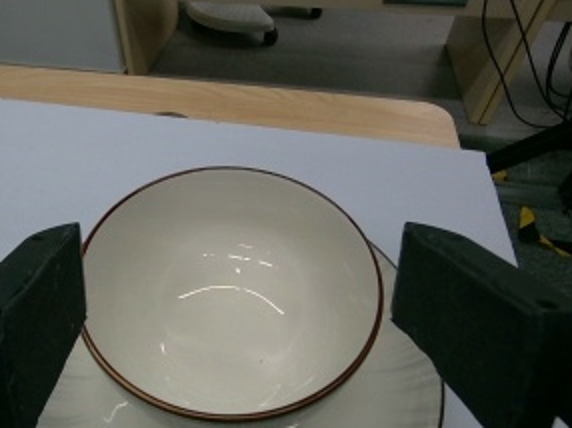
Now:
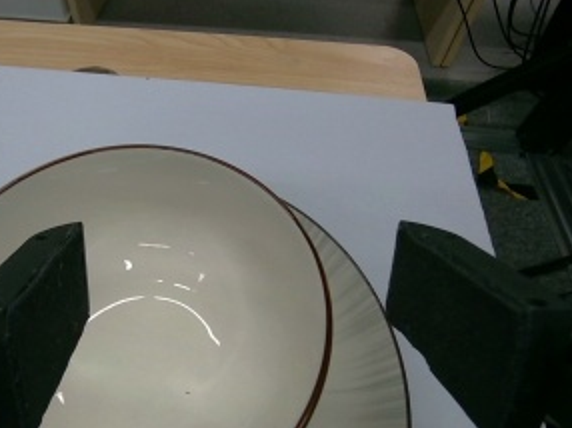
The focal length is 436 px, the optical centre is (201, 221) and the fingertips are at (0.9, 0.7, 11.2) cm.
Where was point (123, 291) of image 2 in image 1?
[206, 280]
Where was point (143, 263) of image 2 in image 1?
[224, 259]
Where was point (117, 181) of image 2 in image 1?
[211, 193]
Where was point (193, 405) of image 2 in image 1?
[265, 370]
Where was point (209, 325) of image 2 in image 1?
[279, 310]
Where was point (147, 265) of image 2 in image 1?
[227, 261]
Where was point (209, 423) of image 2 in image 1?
[277, 383]
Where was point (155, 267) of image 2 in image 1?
[234, 263]
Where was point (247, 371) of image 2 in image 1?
[311, 345]
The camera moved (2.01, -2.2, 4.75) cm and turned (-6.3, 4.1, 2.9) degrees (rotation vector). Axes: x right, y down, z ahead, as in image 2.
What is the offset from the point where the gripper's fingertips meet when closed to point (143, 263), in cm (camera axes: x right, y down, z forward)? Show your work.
In image 1: (224, 259)
Lens distortion: small
Without the rotation = (224, 259) rotated by (6.3, -4.1, -2.9) degrees = (193, 211)
Shift in y = 211 − 263 = -52 px
Pixels from centre = 211 − 221 = -10 px
Depth = (focal length × move down − pixels from centre × move ahead) / shift = (436 × (-2.2) − (-10) × 4.75) / (-52) = (-959.2 − (-47.5)) / (-52) = -911.7 / (-52) = 17.5 cm
Right of the camera = (x − centre x) × depth / focal length = (143 − 201) × 17.5 / 436 = -2.3 cm
Down from the camera = (y − centre y) × depth / focal length = (263 − 221) × 17.5 / 436 = 1.7 cm
From the fingertips = (right, down, depth) − fingertips = (-2.3, 1.7, 17.5) − (0.9, 0.7, 11.2) = (-3.2, 1.0, 6.3) cm
Between the fingers? no
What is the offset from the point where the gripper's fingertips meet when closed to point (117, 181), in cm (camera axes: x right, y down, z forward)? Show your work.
In image 1: (211, 193)
Lens distortion: small
Without the rotation = (211, 193) rotated by (6.3, -4.1, -2.9) degrees = (177, 145)
Shift in x = 177 − 117 = 60 px
Pixels from centre = 177 − 201 = -24 px
Depth = (focal length × move right − pixels from centre × move ahead) / shift = (436 × 2.01 − (-24) × 4.75) / 60 = (876.36 − (-114)) / 60 = 990.36 / 60 = 16.5 cm
Right of the camera = (x − centre x) × depth / focal length = (117 − 201) × 16.5 / 436 = -3.2 cm
Down from the camera = (y − centre y) × depth / focal length = (181 − 221) × 16.5 / 436 = -1.5 cm
From the fingertips = (right, down, depth) − fingertips = (-3.2, -1.5, 16.5) − (0.9, 0.7, 11.2) = (-4.1, -2.2, 5.3) cm
Between the fingers? no
